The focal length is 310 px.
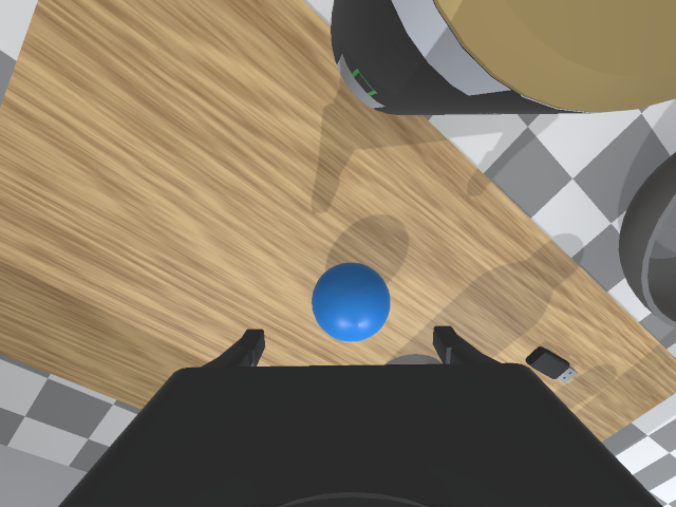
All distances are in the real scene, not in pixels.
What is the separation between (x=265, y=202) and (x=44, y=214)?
11.3 cm

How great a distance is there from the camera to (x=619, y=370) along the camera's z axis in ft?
0.78

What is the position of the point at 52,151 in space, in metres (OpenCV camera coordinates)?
(-0.137, -0.049, 0.148)

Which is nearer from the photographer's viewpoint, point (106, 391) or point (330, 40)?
point (330, 40)

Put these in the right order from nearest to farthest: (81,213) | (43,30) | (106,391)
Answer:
1. (43,30)
2. (81,213)
3. (106,391)

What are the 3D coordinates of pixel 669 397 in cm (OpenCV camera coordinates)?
(27.6, 12.0, 25.7)

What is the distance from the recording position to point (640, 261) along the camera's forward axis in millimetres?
150

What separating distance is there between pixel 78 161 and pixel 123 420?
18.4 centimetres

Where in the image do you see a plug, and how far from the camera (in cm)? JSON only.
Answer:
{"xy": [550, 364], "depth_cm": 22.0}

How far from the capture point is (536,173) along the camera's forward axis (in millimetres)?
171

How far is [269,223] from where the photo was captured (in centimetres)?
17.0

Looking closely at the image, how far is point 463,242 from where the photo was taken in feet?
0.60

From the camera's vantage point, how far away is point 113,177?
0.15 metres

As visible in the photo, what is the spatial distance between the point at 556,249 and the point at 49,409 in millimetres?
353

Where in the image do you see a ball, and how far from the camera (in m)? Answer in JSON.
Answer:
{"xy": [351, 302], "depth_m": 0.148}

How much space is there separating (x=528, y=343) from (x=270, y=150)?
0.706ft

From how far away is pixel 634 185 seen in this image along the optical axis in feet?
0.58

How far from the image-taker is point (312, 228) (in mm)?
173

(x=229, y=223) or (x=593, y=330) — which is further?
(x=593, y=330)
